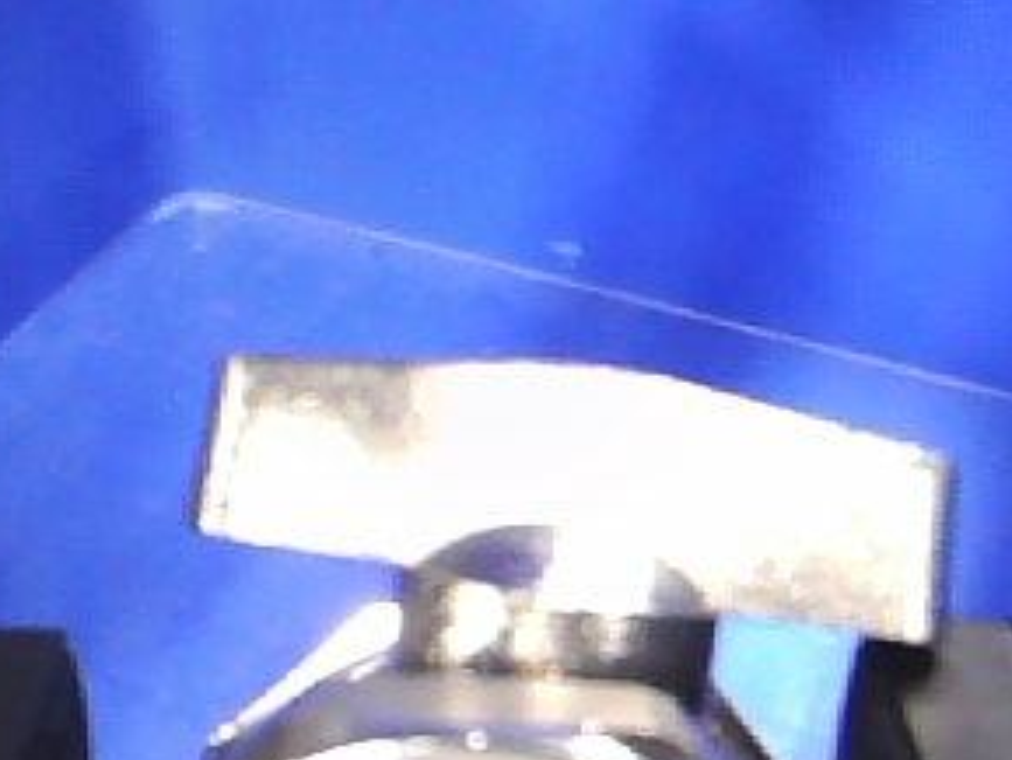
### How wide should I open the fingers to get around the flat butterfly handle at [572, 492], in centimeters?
About 1.5 centimeters, judging by the image.

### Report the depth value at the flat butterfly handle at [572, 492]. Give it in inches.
The camera is 4.3 inches from the flat butterfly handle at [572, 492].

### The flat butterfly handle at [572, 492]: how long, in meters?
I'd guess 0.047 meters.

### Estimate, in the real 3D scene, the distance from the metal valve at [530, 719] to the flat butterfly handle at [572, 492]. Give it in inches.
0.7 inches

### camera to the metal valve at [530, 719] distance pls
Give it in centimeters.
Roughly 9.7 centimeters from the viewpoint.

